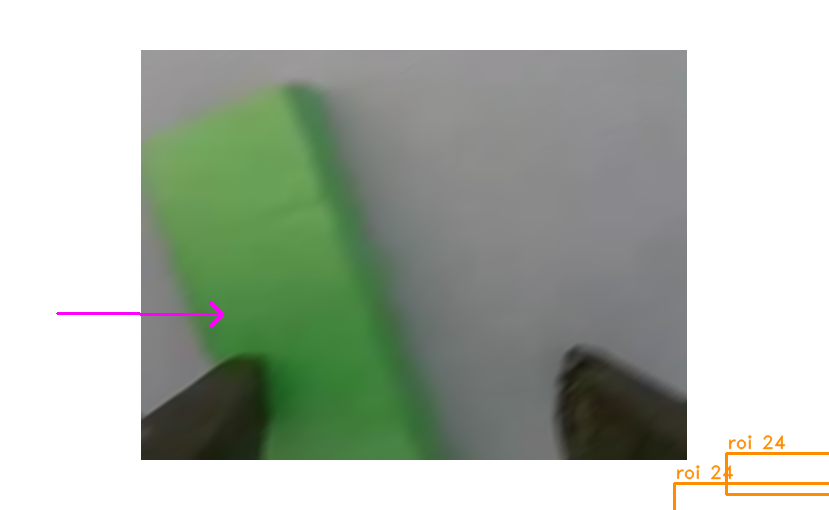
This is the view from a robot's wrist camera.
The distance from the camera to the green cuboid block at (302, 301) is ten centimetres.
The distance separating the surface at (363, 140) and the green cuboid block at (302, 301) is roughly two centimetres.
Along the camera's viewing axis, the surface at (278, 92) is ten centimetres out.
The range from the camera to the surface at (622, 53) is ten centimetres.
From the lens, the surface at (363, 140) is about eleven centimetres away.
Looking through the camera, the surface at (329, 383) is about ten centimetres away.
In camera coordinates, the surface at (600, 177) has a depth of ten centimetres.
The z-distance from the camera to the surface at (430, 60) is ten centimetres.
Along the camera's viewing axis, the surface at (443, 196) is eleven centimetres out.
